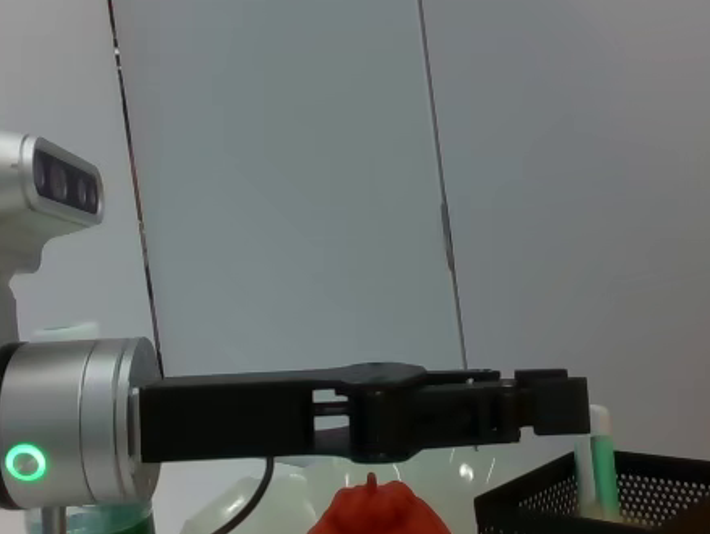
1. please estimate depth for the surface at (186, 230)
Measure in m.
Around 0.918 metres
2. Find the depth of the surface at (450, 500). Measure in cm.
Around 60.3 centimetres
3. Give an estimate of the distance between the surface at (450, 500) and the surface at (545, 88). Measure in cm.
Around 26.1 centimetres
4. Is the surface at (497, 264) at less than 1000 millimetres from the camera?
Yes
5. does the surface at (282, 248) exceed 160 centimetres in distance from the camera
No
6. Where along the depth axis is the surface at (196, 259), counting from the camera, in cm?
Around 91.4 centimetres
